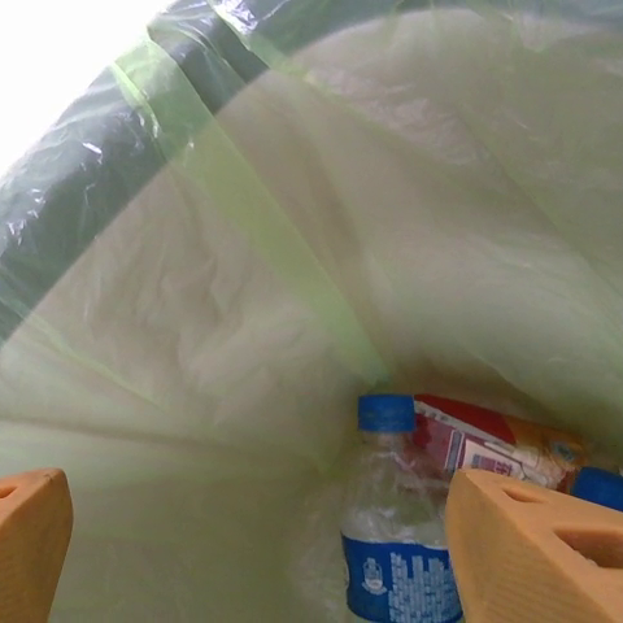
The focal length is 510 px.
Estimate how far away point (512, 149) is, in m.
0.125
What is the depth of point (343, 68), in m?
0.120
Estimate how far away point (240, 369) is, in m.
0.198
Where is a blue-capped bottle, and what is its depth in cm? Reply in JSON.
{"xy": [401, 578], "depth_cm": 25.3}
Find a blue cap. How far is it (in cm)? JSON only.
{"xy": [380, 412], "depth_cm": 27.2}
